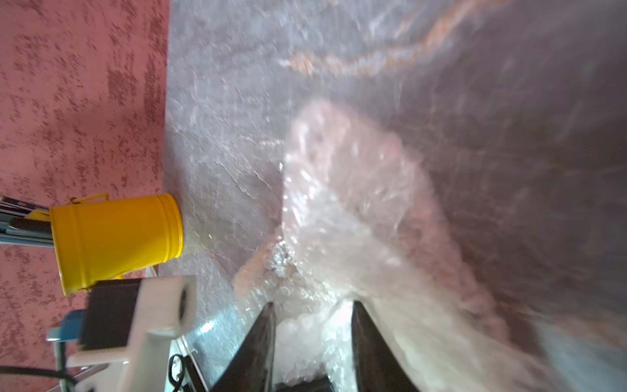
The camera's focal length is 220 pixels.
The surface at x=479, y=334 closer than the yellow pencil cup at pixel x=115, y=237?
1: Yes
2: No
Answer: 1
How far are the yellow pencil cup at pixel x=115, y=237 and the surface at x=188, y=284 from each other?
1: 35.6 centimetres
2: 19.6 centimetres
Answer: 2
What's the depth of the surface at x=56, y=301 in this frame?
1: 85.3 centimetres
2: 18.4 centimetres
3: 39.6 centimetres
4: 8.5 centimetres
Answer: 3
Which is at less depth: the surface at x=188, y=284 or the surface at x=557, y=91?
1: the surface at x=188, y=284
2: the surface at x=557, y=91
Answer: 2
